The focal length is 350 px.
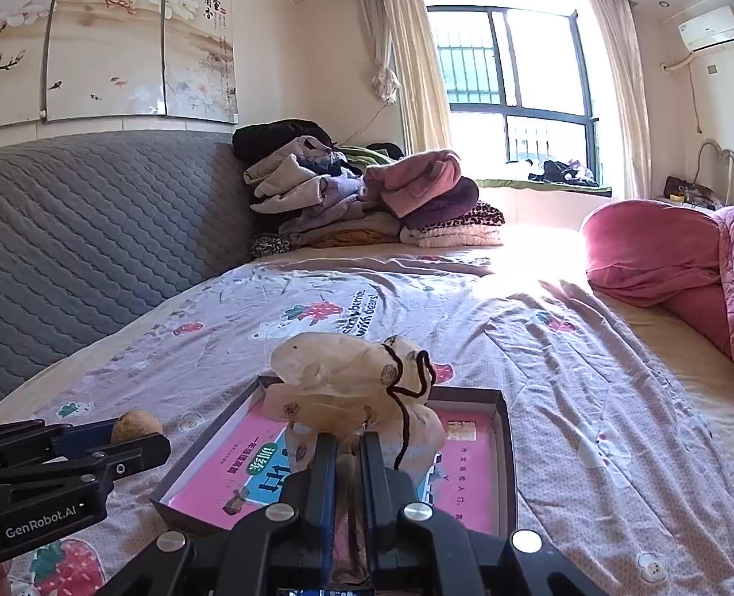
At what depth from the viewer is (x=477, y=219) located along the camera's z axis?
1.235 meters

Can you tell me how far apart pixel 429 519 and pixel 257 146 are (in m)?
1.592

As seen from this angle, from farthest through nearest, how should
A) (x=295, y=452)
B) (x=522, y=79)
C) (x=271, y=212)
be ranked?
1. (x=522, y=79)
2. (x=271, y=212)
3. (x=295, y=452)

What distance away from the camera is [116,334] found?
0.707m

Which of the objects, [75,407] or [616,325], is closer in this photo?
[75,407]

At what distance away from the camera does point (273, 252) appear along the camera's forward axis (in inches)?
54.09

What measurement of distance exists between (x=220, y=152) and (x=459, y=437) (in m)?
1.454

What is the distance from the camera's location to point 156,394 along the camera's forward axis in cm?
44.6

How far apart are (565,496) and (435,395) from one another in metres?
0.186

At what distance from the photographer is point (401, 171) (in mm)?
1229

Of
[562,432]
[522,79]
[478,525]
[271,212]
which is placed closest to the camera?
[478,525]

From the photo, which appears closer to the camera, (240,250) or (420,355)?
(420,355)

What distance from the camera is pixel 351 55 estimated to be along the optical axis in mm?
2440

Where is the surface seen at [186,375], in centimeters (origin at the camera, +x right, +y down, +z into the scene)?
(-28.6, 11.5, 49.6)

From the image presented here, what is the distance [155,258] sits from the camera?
93.0 cm

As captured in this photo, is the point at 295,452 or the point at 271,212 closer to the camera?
the point at 295,452

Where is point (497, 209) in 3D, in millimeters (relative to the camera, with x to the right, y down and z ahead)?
(500, -355, 1276)

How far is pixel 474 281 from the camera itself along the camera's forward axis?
77.4cm

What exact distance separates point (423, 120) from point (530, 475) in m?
2.575

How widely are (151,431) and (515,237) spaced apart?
52.90 inches

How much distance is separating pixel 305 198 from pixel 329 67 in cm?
199.1

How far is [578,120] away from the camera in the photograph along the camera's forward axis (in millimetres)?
2713

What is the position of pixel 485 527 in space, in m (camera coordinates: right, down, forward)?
(0.097, 0.176, 0.222)
